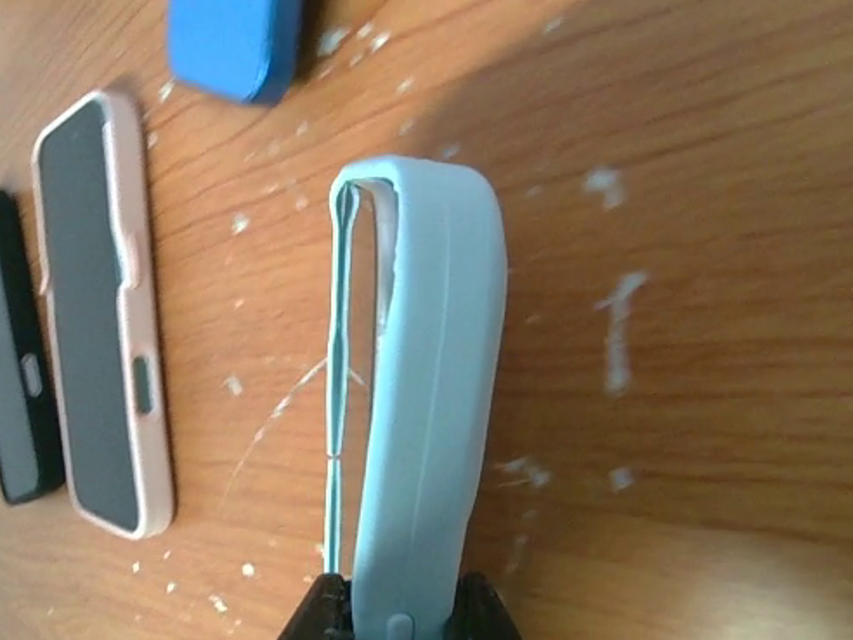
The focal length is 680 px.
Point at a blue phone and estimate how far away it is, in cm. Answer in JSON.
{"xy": [238, 6], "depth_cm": 15.1}
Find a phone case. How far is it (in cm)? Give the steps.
Location: (87, 162)
Endpoints: (82, 99), (119, 534)
Size in pixels = √((119 − 82)² + (534 − 99)²) = 437 px
Real size ≈ 15.1 cm
Distance = focal length × real size ÷ size in pixels = 680 × 15.1 ÷ 437 = 23.5 cm
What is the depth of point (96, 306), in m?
0.235
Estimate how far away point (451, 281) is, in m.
0.064
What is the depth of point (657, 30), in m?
0.102
